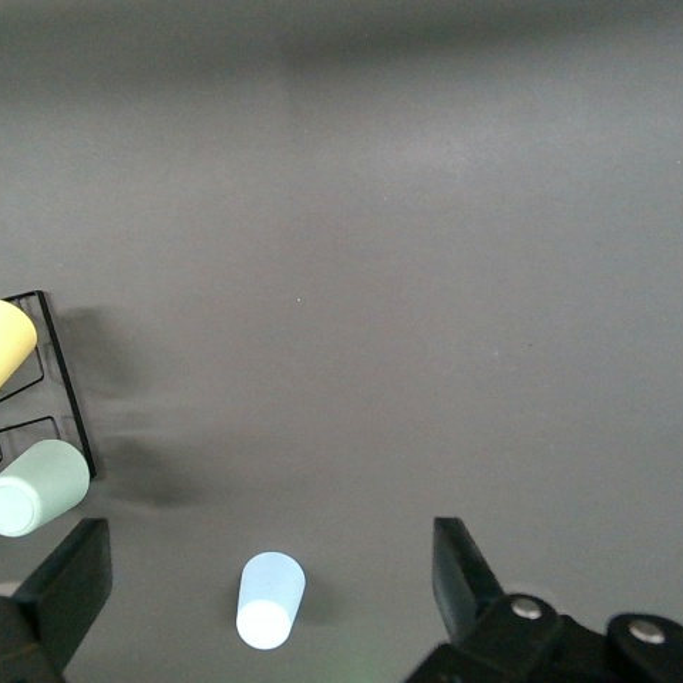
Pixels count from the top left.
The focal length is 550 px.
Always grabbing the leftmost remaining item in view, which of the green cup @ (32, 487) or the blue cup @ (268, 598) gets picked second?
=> The blue cup
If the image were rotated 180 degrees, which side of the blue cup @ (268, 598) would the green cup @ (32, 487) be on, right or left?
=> Right
